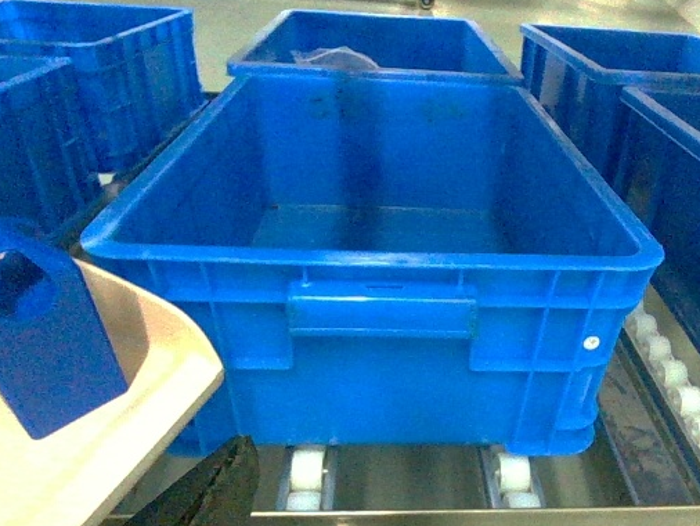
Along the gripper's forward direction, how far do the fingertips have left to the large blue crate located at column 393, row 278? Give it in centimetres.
19 cm.

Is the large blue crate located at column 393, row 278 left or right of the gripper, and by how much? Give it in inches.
1 in to the left.

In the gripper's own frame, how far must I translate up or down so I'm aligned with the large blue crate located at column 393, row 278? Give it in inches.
2 in down.

